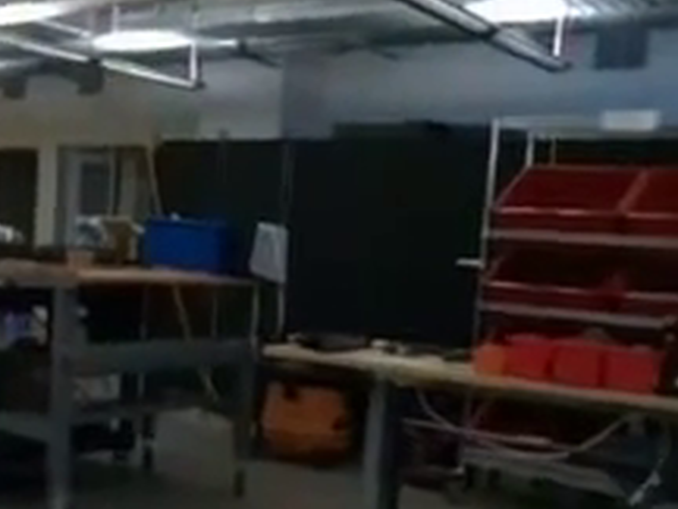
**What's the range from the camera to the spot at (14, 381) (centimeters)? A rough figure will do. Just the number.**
384

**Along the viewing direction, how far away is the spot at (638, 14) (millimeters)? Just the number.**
4883

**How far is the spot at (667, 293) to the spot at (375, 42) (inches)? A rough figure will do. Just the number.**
84

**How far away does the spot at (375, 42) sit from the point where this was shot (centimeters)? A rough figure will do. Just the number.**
521

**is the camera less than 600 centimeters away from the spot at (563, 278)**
yep

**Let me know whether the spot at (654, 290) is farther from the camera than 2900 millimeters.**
yep

